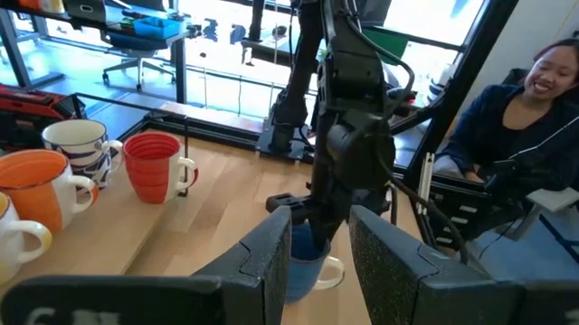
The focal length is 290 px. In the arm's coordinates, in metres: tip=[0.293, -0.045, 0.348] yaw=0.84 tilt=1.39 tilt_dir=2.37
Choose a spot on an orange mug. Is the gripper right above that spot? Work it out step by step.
Orange mug: at (47, 198)
Spot straight below the gripper: below the image
Error right in the image ≈ -0.289 m
Error up in the image ≈ 0.218 m
Image right, in the arm's axes = (cos(yaw), sin(yaw)) = (cos(0.84), sin(0.84)) = (0.667, 0.745)
Image up, in the arm's axes = (-sin(yaw), cos(yaw)) = (-0.745, 0.667)
Move = error right × image right + error up × image up = -0.289 × (0.667, 0.745) + 0.218 × (-0.745, 0.667) = (-0.355, -0.070) m
Goal = tip + move = (0.293, -0.045) + (-0.355, -0.070) = (-0.062, -0.115) m
Length of the move = √((-0.355)² + (-0.070)²) = 0.362 m
Lined up (within 0.02 m)? 0.362 ≥ 0.02, so no
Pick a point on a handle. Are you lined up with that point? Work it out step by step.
Handle: at (324, 284)
Spot straight below the gripper: below the image
Error right in the image ≈ 0.114 m
Error up in the image ≈ 0.230 m
Image right, in the arm's axes = (cos(yaw), sin(yaw)) = (cos(0.84), sin(0.84)) = (0.667, 0.745)
Image up, in the arm's axes = (-sin(yaw), cos(yaw)) = (-0.745, 0.667)
Move = error right × image right + error up × image up = 0.114 × (0.667, 0.745) + 0.230 × (-0.745, 0.667) = (-0.095, 0.238) m
Goal = tip + move = (0.293, -0.045) + (-0.095, 0.238) = (0.198, 0.193) m
Length of the move = √((-0.095)² + 0.238²) = 0.256 m
Lined up (within 0.02 m)? 0.256 ≥ 0.02, so no
